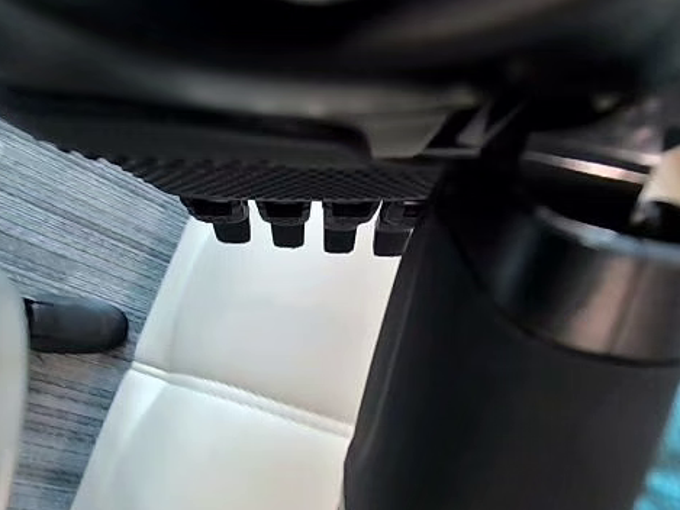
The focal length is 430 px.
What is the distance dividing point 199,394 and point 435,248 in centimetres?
27.9

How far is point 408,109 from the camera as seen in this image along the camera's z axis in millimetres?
54

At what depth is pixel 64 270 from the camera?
0.553 m

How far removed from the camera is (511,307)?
0.049m

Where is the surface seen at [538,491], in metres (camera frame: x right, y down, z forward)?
(0.024, 0.029, 0.051)

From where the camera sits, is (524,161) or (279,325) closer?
(524,161)

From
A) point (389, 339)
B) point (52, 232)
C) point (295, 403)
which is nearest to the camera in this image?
point (389, 339)

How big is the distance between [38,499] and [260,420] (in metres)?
0.436

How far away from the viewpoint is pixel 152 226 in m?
0.617

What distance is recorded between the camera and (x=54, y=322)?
1.569 feet

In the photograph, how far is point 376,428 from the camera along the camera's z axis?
0.066 m

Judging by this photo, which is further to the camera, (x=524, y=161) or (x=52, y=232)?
(x=52, y=232)

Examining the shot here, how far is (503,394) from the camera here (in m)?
0.050

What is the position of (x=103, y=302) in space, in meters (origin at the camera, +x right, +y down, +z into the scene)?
(-0.317, 0.063, 0.566)

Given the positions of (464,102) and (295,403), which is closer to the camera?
(464,102)

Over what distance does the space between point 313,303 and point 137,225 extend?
0.411m

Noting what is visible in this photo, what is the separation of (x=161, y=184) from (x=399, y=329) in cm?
5.1

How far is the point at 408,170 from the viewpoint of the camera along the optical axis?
0.066m

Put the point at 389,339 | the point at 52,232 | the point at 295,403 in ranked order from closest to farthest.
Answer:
1. the point at 389,339
2. the point at 295,403
3. the point at 52,232

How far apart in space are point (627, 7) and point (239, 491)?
293mm

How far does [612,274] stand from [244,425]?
0.892 ft

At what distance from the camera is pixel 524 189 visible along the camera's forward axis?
5.4 cm

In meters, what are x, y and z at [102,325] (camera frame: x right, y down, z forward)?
(-0.300, 0.089, 0.530)
